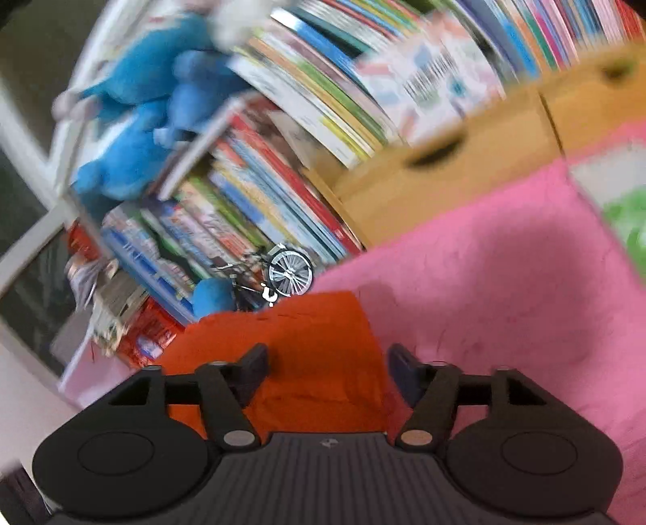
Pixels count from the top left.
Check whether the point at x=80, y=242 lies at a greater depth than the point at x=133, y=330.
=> No
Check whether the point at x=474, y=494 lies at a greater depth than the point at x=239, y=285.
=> No
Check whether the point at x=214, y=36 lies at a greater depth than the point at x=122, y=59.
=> Yes
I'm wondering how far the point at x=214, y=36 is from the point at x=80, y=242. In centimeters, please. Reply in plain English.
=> The distance from the point at x=80, y=242 to the point at x=214, y=36 is 44.9 cm.
